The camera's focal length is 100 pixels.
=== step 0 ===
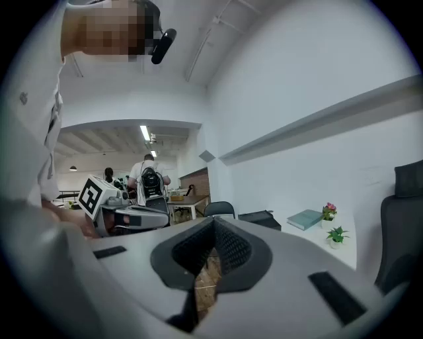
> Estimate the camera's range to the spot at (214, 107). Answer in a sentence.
I'd estimate 1.59 m.
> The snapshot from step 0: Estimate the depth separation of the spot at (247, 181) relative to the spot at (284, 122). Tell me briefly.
Roughly 0.61 m farther from the camera.
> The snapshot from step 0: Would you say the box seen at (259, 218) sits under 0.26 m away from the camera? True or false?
False
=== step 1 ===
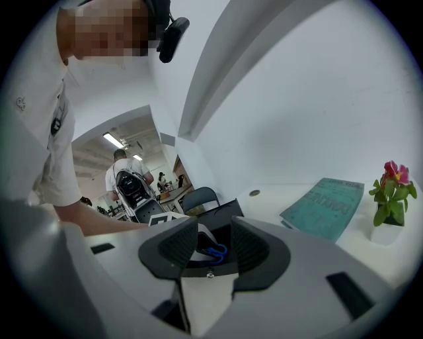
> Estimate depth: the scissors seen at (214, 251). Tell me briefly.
About 0.25 m.
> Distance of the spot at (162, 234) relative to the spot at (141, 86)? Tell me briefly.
Approximately 1.93 m.
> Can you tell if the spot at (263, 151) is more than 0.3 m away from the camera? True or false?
True
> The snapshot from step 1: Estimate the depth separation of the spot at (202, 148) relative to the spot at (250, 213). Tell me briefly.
Close to 0.69 m.
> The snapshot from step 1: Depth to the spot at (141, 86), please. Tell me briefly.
1.07 m.
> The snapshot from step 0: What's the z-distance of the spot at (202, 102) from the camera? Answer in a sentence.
It's about 1.74 m away.
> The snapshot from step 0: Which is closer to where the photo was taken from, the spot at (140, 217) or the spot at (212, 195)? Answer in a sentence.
It's the spot at (140, 217).
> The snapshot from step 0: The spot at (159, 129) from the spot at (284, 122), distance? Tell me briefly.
Best guess: 3.59 m.
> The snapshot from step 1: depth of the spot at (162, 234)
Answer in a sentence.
It's about 0.06 m away.
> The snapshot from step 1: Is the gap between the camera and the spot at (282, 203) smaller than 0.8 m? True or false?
True
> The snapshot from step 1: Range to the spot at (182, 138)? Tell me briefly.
Roughly 1.18 m from the viewpoint.
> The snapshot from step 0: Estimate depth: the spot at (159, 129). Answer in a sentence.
Its depth is about 3.11 m.
